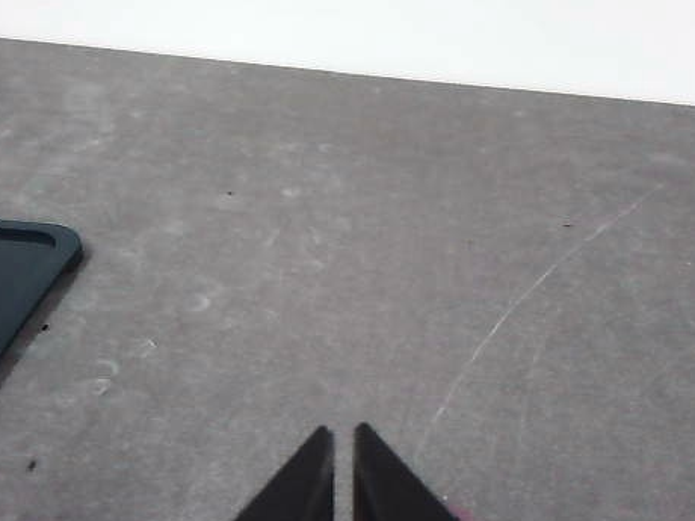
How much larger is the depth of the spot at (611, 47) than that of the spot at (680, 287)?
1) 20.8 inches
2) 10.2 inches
2)
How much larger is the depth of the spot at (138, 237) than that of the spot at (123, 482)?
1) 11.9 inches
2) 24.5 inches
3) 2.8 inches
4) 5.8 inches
4)
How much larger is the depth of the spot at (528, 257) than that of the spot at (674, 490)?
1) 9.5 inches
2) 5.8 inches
2)
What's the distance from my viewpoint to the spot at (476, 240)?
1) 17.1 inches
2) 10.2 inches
1)
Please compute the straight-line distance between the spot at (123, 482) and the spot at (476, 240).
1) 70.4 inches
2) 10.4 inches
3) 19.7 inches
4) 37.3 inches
2)
